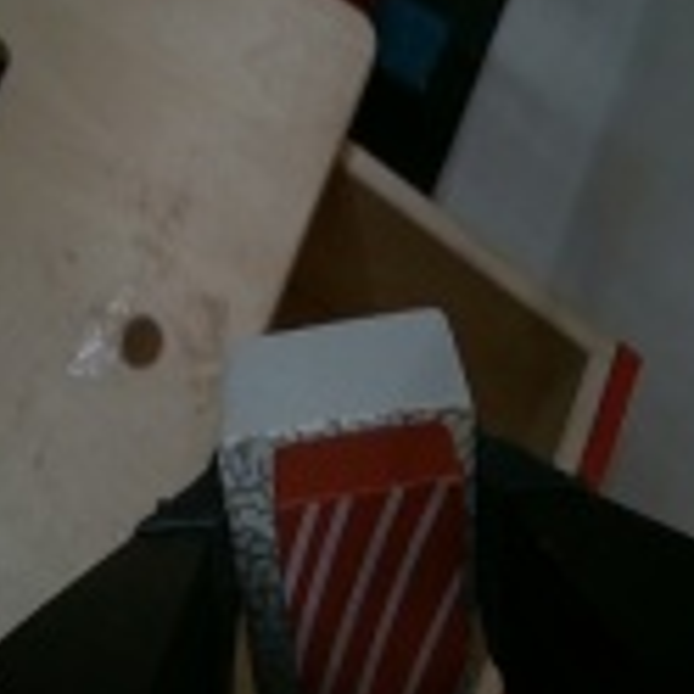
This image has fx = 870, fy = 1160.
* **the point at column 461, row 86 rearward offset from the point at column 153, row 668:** 23.6 cm.
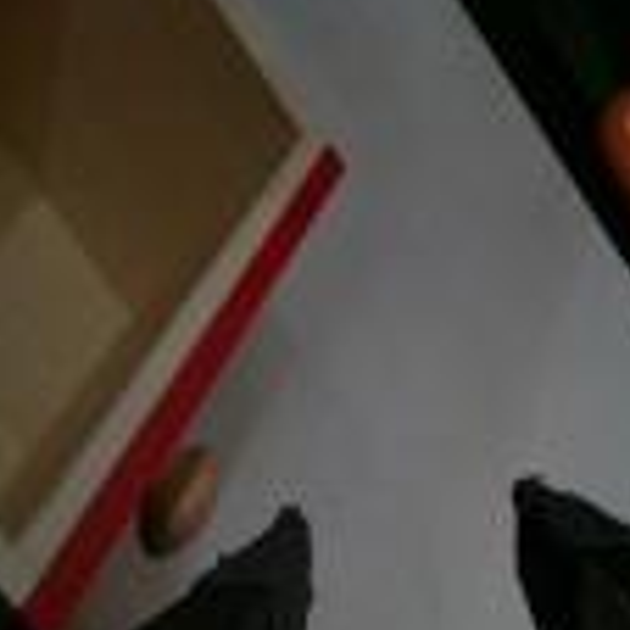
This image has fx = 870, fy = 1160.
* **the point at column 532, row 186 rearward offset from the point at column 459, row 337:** 7.2 cm.
